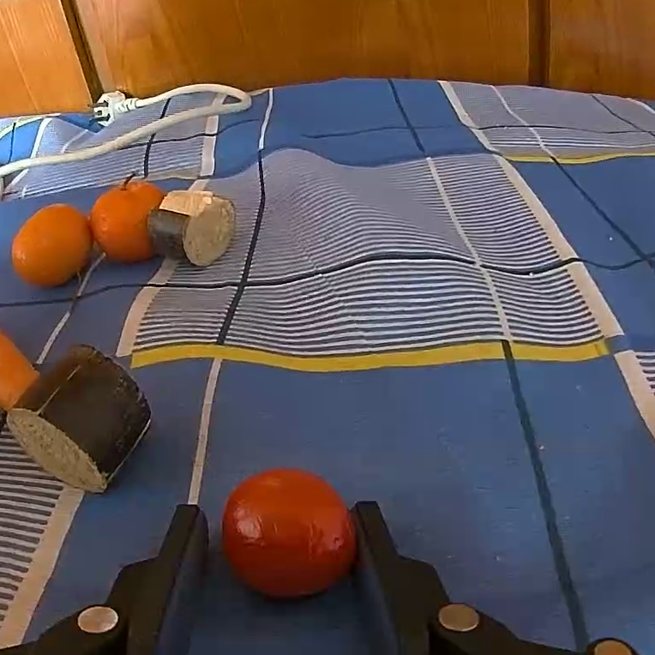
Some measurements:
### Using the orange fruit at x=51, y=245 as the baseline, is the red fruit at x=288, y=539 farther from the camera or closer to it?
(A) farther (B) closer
B

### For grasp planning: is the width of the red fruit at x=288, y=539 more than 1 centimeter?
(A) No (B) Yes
B

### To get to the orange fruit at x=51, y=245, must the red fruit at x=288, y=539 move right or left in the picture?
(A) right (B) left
B

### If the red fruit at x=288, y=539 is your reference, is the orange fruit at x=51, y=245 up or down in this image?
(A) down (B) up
B

